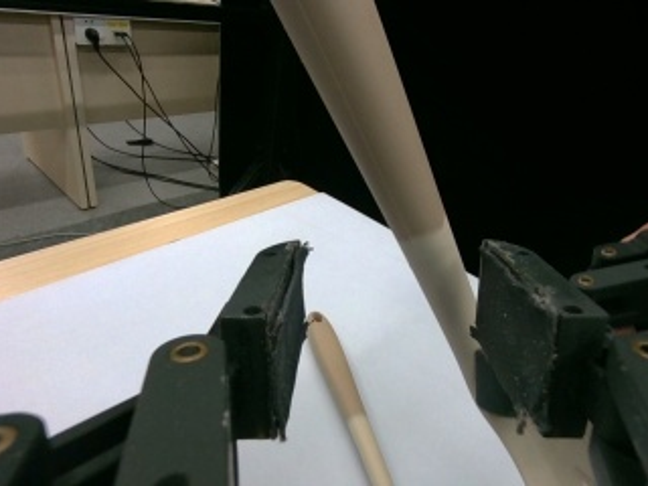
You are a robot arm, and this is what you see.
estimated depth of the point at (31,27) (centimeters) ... 134
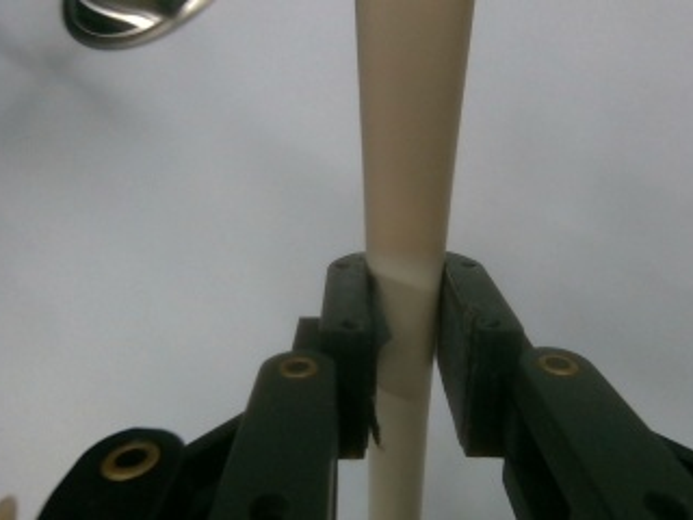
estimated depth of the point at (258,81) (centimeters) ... 27
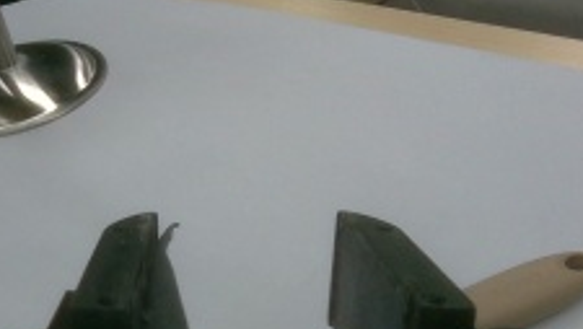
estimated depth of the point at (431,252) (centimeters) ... 28
